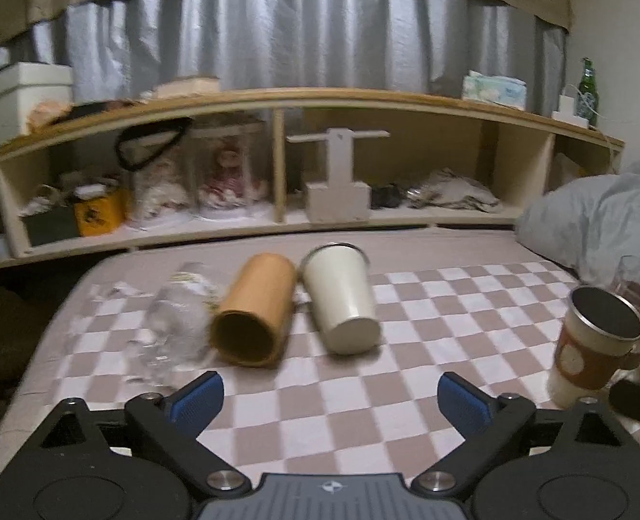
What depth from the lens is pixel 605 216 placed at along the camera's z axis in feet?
1.865

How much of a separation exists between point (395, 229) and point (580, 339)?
59.3 cm

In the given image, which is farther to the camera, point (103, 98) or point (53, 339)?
point (103, 98)

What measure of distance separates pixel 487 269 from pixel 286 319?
33.0 cm

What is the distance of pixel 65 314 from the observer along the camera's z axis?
51.3cm

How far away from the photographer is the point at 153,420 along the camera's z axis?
76mm

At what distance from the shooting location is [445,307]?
42.5 cm

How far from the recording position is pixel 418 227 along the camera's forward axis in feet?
2.740

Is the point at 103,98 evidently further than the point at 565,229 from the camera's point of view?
Yes

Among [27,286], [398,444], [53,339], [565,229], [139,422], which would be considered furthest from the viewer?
[27,286]

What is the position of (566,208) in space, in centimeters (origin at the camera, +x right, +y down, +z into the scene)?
(54.3, -12.6, 65.5)

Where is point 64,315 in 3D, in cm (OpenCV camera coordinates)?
(-45.2, 8.6, 51.0)

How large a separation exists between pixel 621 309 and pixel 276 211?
2.142 feet

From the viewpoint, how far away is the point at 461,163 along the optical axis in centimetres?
103.4

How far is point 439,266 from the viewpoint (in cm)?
61.2

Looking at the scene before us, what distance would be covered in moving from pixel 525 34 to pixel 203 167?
3.661ft

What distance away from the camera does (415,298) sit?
443 mm

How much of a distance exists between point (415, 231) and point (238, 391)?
589mm

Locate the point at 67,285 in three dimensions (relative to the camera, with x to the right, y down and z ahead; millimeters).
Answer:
(-656, 50, 765)

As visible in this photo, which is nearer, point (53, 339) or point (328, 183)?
point (53, 339)

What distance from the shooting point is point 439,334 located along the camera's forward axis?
0.381m

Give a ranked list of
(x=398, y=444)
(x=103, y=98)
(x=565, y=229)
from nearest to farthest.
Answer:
1. (x=398, y=444)
2. (x=565, y=229)
3. (x=103, y=98)

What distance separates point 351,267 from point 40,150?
972 millimetres
